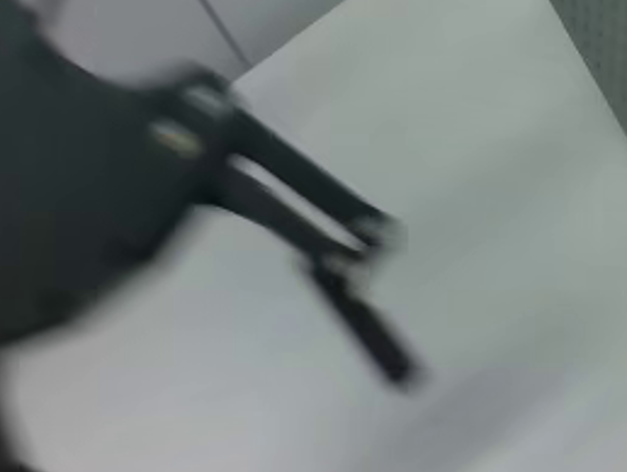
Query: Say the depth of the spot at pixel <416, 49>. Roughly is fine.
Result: 77 cm
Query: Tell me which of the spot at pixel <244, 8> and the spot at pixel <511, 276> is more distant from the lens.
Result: The spot at pixel <244, 8>
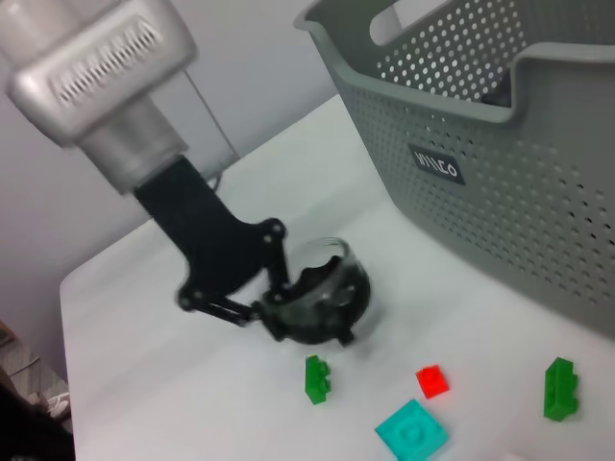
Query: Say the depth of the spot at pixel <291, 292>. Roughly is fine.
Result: 41 cm
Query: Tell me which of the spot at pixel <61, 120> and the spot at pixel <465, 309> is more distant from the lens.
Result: The spot at pixel <465, 309>
